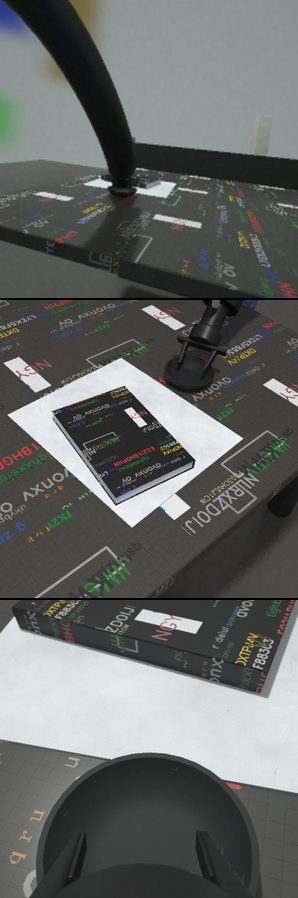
<question>Which is the more faraway one, the surface at (288, 836) or the surface at (178, 648)? Tell me briefly.</question>
<answer>Probably the surface at (178, 648).</answer>
<question>How far back is the surface at (50, 642) relative to the surface at (45, 798), as seen by the camera? No need to be exact. Tell me briefly.</question>
<answer>That's about 79 millimeters.</answer>
<question>How far apart, point to point, are the surface at (50, 642) and the surface at (45, 798)? No need to be exact. Tell me briefly.</question>
<answer>It comes to 138 millimeters.</answer>
<question>Which is the more distant of the surface at (56, 793) and the surface at (263, 651)? Tell me briefly.</question>
<answer>That would be the surface at (263, 651).</answer>
<question>Order the surface at (82, 695) and the bowl at (150, 817) by distance to the camera: which is closest? Tell me briefly.</question>
<answer>The bowl at (150, 817) is closer.</answer>
